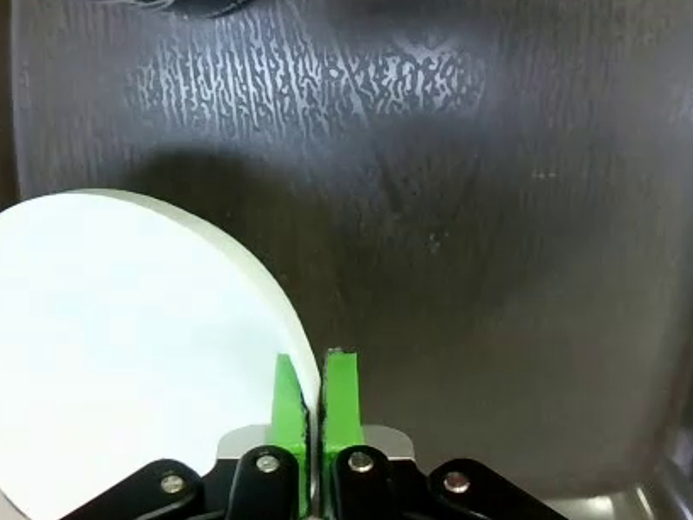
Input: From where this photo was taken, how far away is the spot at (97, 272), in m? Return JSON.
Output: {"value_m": 0.138}
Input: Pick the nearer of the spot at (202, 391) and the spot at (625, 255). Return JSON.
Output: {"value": "spot at (202, 391)"}
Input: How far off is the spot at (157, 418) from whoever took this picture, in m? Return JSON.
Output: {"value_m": 0.154}
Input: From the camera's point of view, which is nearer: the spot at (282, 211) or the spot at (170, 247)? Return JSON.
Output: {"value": "spot at (170, 247)"}
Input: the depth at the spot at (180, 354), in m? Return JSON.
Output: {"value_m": 0.147}
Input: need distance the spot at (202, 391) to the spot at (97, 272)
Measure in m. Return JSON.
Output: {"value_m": 0.040}
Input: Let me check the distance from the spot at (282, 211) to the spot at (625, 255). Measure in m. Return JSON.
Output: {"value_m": 0.116}
